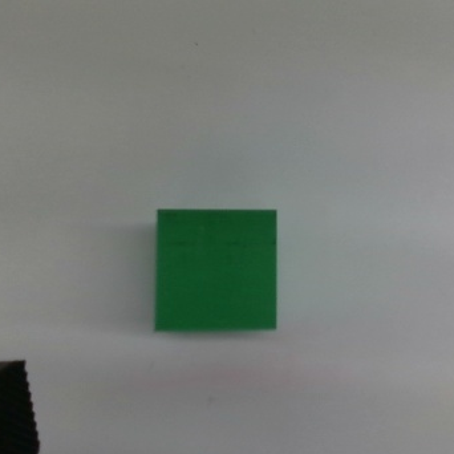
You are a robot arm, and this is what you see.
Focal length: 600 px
Sideways adjustment for the green cube at (215,290)? Roughly is fine. Say it as you would aloud.

twenty-five millimetres to the left

What's the approach distance from the fingertips to the green cube at (215,290)? Roughly is fine. Say it as you would aloud.

one hundred twenty-four millimetres

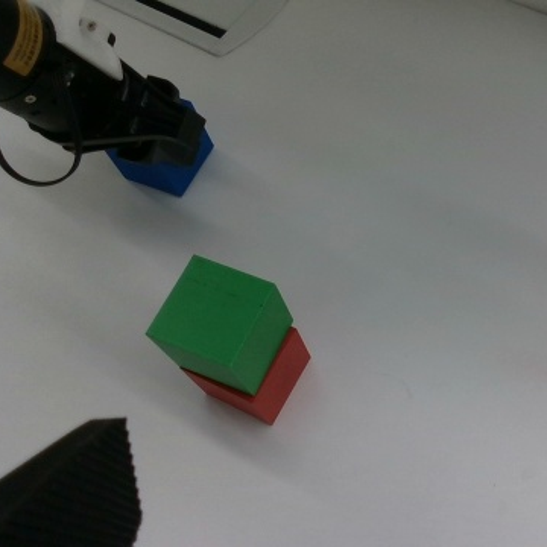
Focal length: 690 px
Sideways adjustment for the green cube at (221,324)? Roughly is fine. Say it as you would aloud.

eighty-four millimetres to the left

What's the approach distance from the fingertips to the green cube at (221,324)? Roughly is fine. Say it as you would aloud.

two hundred ten millimetres

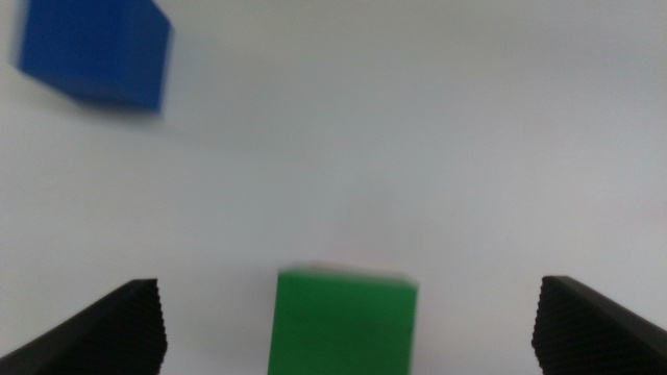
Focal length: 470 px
Sideways adjustment for the green cube at (344,318)? Roughly is fine. Say it as you would aloud.

two millimetres to the left

What's the approach distance from the fingertips to the blue cube at (96,41)? Roughly is fine. Say it as you would aloud.

one hundred eleven millimetres

